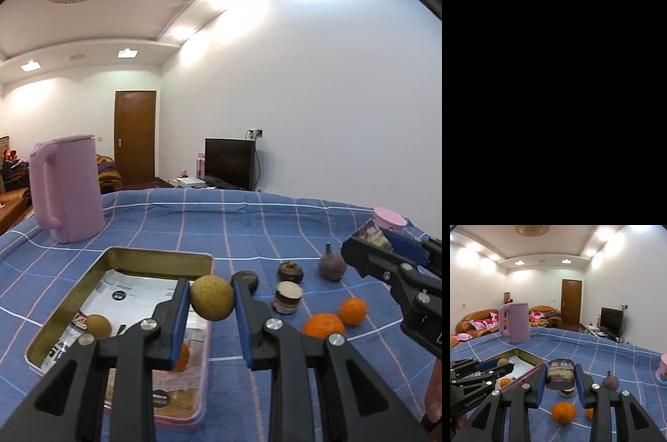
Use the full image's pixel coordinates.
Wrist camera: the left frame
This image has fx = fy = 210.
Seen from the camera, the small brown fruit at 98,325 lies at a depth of 0.16m.
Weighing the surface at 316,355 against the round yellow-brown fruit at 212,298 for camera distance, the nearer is the surface at 316,355.
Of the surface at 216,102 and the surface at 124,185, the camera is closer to the surface at 216,102.
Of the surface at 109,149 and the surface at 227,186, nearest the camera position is the surface at 227,186.
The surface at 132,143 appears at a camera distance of 3.88m.
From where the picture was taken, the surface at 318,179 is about 1.31m away.
